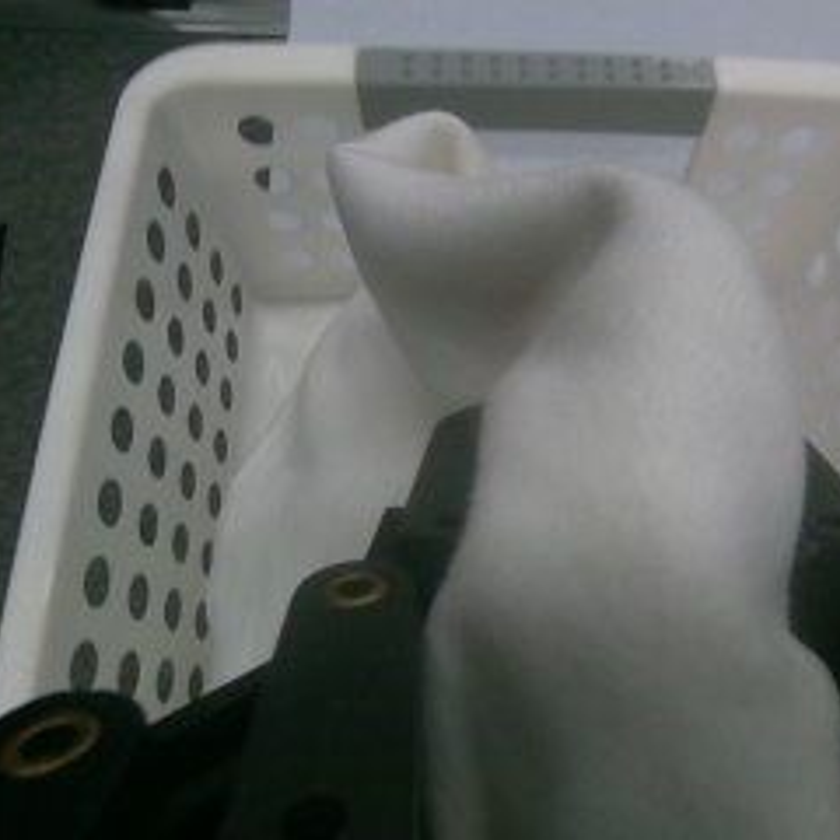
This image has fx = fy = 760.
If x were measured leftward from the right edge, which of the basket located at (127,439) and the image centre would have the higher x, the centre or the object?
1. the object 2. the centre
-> 1
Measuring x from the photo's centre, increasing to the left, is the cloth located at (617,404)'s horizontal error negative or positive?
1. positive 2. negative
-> 2
